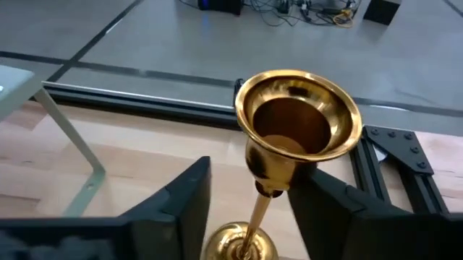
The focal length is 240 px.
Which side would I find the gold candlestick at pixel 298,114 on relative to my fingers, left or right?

The answer is right.

